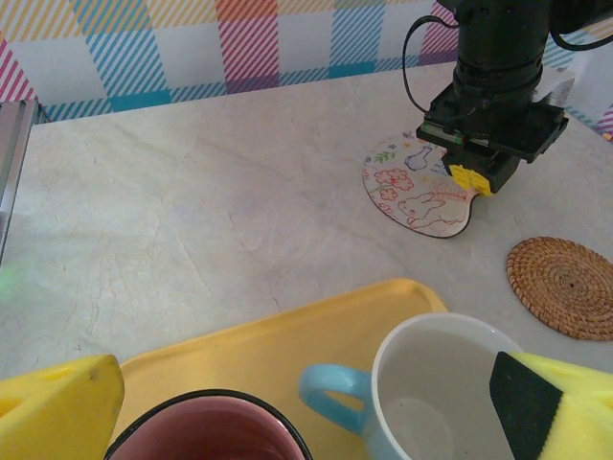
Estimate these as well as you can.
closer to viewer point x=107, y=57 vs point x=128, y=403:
point x=128, y=403
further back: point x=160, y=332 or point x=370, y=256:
point x=370, y=256
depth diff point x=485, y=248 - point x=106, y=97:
-18 centimeters
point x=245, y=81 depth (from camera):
60 centimeters
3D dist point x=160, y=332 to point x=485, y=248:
30 centimeters
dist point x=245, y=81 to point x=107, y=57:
20 centimeters
